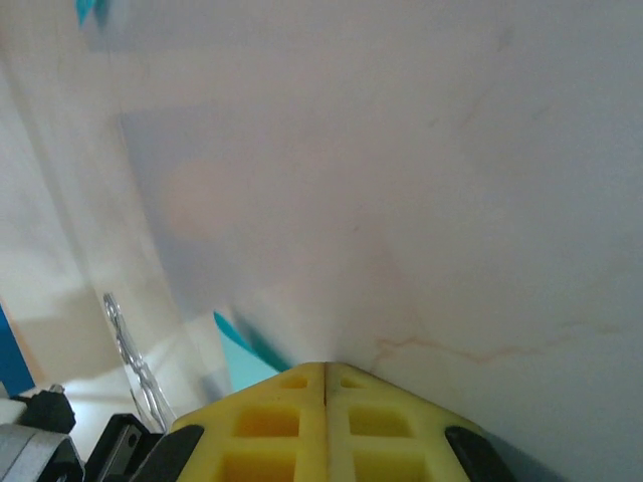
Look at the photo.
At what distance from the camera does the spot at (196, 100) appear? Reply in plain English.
Roughly 110 millimetres.
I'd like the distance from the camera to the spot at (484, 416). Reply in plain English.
Roughly 62 millimetres.
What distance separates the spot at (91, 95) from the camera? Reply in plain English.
Its depth is about 216 millimetres.
